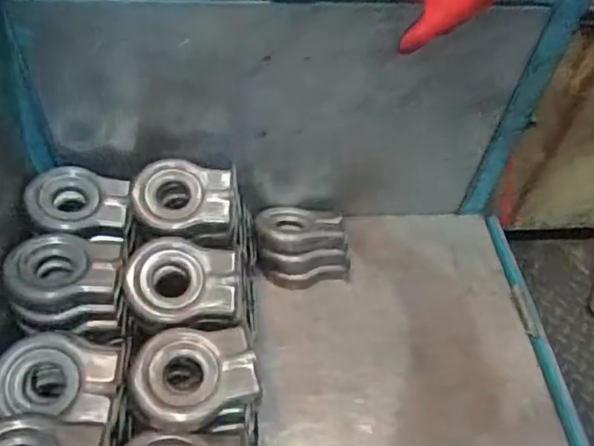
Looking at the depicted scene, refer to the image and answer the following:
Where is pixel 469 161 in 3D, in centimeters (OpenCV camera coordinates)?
(23.6, -8.4, 79.3)

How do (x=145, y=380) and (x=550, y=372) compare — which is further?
(x=550, y=372)

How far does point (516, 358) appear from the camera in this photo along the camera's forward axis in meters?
0.741

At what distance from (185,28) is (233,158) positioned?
205 mm

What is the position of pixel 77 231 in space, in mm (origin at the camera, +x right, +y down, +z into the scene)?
(-257, 10, 677)

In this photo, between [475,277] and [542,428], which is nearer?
[542,428]

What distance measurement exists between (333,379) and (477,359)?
0.620 feet

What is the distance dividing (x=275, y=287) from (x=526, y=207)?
25.43 inches

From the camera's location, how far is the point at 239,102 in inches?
26.92

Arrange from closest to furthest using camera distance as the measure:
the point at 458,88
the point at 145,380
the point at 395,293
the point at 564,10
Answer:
the point at 145,380
the point at 564,10
the point at 458,88
the point at 395,293

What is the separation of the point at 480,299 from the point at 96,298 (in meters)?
0.499

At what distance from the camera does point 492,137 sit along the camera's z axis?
2.488ft

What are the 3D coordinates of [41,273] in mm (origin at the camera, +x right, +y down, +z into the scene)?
(-286, 56, 646)

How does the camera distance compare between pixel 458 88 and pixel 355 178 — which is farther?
pixel 355 178

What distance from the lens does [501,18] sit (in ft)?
1.992

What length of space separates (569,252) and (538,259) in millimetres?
69

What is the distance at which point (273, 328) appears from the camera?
2.468 feet

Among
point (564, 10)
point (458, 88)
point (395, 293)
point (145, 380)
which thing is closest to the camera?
point (145, 380)

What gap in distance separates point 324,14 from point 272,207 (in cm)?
32.2

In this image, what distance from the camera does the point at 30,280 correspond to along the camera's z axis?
0.625 metres

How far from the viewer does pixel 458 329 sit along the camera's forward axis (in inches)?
30.36

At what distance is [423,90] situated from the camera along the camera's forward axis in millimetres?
689

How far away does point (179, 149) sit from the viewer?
0.730m
